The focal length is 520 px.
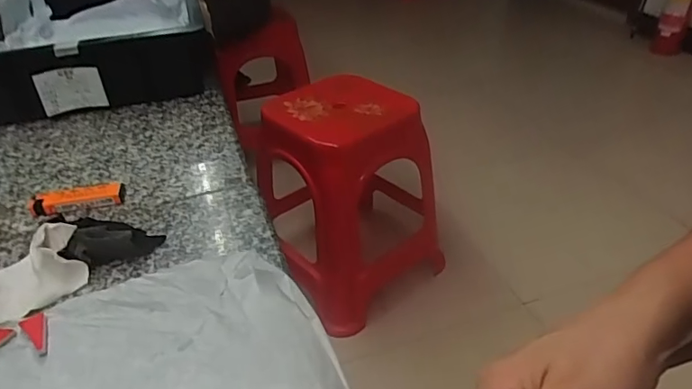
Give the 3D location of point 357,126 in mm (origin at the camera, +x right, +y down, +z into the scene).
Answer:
(24, -146, 1113)

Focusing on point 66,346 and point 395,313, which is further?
point 395,313

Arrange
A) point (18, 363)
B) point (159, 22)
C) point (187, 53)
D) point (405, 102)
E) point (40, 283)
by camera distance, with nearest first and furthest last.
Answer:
point (18, 363) < point (40, 283) < point (187, 53) < point (159, 22) < point (405, 102)

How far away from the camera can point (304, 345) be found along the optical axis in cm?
33.3

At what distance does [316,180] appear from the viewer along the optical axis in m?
1.15

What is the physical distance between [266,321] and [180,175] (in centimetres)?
23.0

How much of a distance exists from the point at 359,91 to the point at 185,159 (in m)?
0.73

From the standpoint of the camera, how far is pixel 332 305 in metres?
1.27

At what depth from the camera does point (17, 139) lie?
1.991 ft

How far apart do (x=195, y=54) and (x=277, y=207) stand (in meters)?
0.97

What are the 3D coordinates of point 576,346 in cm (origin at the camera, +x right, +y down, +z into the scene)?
(10.1, 6.6, 22.6)

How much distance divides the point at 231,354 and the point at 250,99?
1.90 m

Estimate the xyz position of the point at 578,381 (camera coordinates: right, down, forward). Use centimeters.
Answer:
(9.7, 7.8, 21.6)

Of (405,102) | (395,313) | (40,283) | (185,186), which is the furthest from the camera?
(395,313)

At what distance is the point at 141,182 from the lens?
1.677 feet

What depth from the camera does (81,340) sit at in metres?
0.35

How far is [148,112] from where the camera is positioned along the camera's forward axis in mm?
641

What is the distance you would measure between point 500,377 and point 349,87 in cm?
105.4

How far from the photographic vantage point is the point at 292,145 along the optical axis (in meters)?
1.11

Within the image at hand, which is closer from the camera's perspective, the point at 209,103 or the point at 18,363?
the point at 18,363

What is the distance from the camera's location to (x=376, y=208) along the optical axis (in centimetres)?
167.5

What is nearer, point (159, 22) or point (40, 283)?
point (40, 283)

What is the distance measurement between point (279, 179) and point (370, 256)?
1.440 ft
